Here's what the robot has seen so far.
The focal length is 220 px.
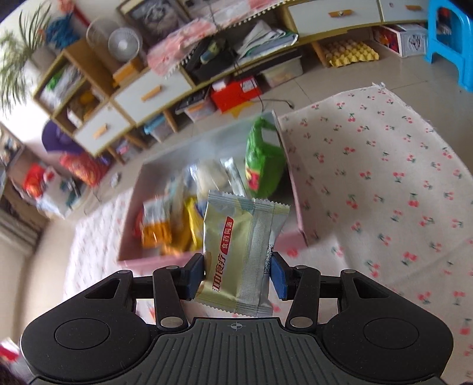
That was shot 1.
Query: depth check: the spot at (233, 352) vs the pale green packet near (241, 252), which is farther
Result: The pale green packet near (241, 252).
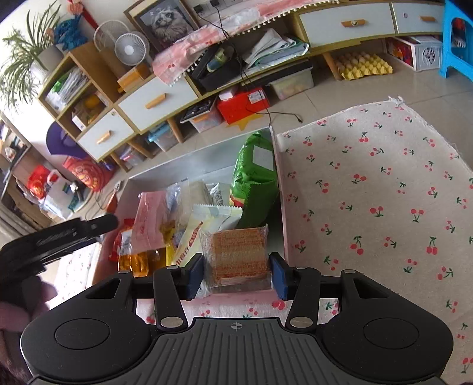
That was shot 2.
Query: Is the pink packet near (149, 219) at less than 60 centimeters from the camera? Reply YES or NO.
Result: YES.
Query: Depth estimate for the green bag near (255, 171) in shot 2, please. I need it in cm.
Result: 19.6 centimeters.
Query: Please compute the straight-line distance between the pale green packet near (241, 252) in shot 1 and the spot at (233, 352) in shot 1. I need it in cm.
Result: 8.4 centimeters.
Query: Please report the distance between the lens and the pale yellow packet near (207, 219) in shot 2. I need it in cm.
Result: 21.5 centimeters.
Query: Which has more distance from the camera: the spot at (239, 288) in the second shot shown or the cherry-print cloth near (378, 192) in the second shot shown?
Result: The cherry-print cloth near (378, 192) in the second shot shown.
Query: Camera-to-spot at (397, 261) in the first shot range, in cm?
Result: 17.3 centimeters.
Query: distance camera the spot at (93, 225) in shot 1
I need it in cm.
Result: 45.8 centimeters.
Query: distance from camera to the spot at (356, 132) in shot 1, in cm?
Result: 26.9 centimeters.
